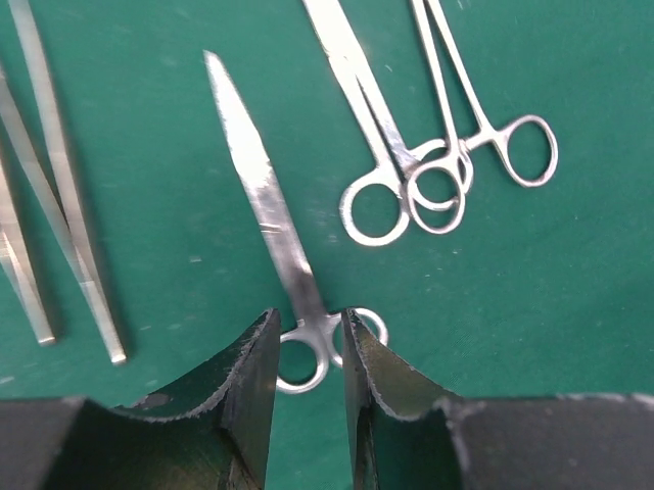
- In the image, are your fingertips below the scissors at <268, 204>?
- Yes.
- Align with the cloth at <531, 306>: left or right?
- Looks like right.
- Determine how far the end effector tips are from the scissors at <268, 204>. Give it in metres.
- Estimated at 0.044 m.
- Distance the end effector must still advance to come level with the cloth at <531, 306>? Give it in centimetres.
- 1.7 cm.
